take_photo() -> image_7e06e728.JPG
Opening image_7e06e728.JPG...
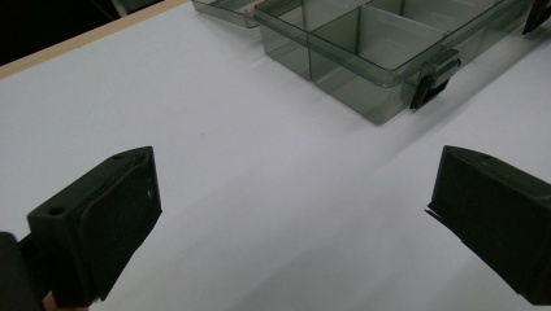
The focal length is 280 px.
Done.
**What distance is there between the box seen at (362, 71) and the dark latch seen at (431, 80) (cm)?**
The real-world distance between the box seen at (362, 71) and the dark latch seen at (431, 80) is approximately 4.0 centimeters.

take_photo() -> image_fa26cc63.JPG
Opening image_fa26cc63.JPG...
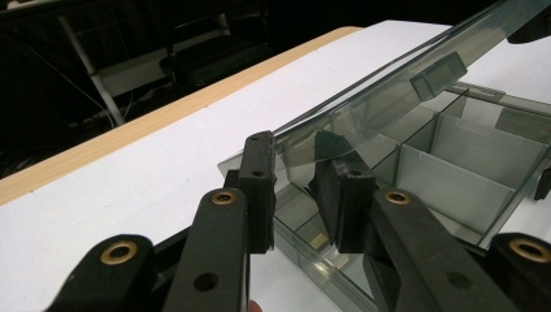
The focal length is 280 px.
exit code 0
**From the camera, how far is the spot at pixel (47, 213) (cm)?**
The depth at the spot at pixel (47, 213) is 24.4 centimeters.

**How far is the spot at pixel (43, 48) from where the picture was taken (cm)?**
The depth of the spot at pixel (43, 48) is 136.4 centimeters.

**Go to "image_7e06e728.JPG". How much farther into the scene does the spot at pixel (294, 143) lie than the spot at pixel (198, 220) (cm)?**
Along the optical axis, the spot at pixel (294, 143) is offset behind the spot at pixel (198, 220) by 2.5 centimeters.

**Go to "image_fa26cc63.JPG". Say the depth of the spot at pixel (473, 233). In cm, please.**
The spot at pixel (473, 233) sits 17.4 centimeters from the camera.

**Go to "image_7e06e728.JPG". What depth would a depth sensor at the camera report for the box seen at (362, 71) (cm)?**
The box seen at (362, 71) is at a depth of 15.4 centimeters.

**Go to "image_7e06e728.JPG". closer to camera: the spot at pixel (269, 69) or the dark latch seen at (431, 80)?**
Checking the spot at pixel (269, 69) against the dark latch seen at (431, 80), the one with less depth is the dark latch seen at (431, 80).

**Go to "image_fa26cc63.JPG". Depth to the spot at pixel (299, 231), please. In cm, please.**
In camera coordinates, the spot at pixel (299, 231) has a depth of 14.8 centimeters.

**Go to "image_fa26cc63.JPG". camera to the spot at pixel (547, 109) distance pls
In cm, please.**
Relative to the camera, the spot at pixel (547, 109) sits at a depth of 19.6 centimeters.

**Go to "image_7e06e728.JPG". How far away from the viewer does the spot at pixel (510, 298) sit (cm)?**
Relative to the camera, the spot at pixel (510, 298) sits at a depth of 11.0 centimeters.

